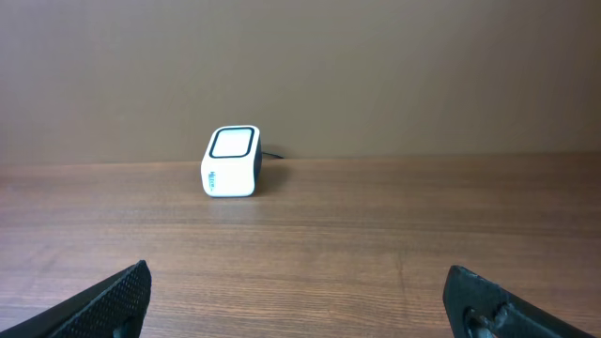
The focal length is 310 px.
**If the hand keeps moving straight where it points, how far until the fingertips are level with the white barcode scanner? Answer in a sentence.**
For the fingertips to be even with the white barcode scanner, the arm must advance 14.9 inches.

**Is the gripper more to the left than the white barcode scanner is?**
No

